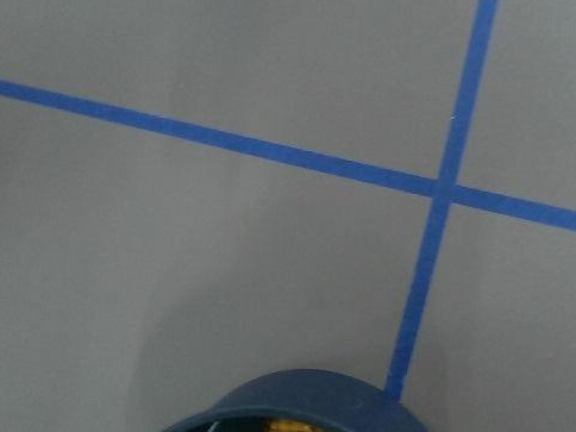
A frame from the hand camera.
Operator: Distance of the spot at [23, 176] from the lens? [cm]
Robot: approximately 36.2 centimetres
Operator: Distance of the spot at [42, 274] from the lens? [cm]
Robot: approximately 35.8 centimetres
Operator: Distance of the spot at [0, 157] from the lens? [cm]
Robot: approximately 36.7 centimetres
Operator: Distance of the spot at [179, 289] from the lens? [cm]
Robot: approximately 33.2 centimetres
